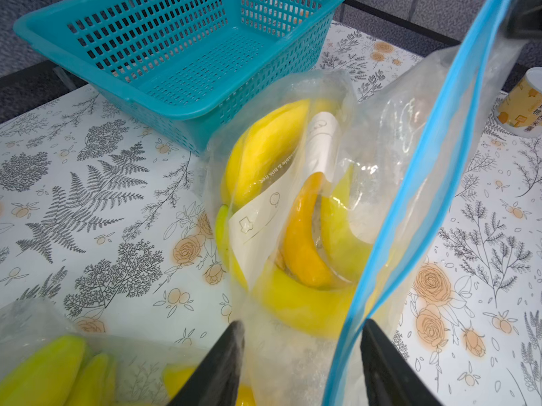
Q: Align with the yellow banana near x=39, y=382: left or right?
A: left
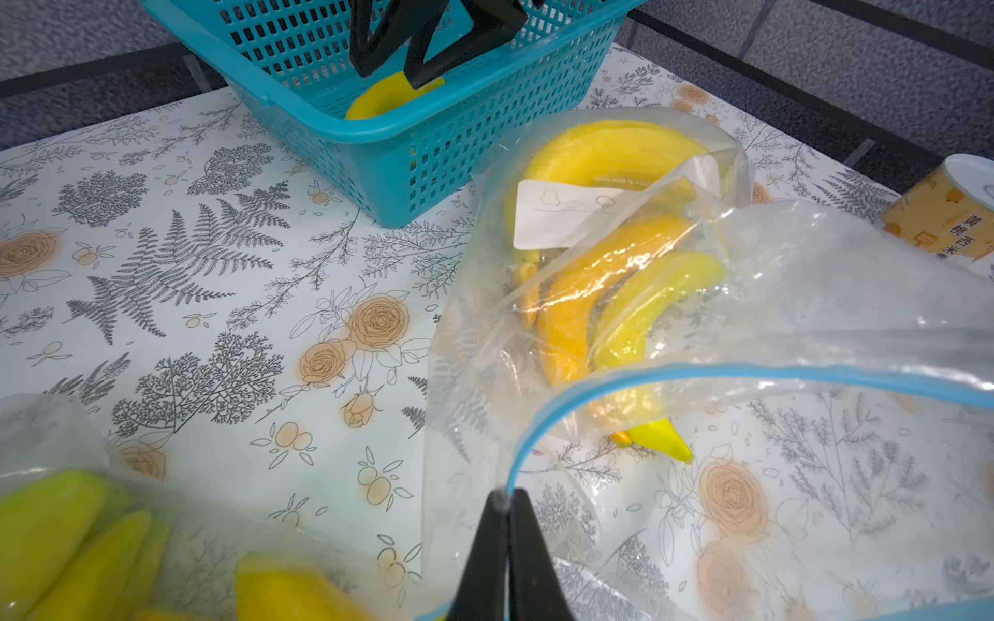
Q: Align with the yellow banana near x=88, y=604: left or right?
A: left
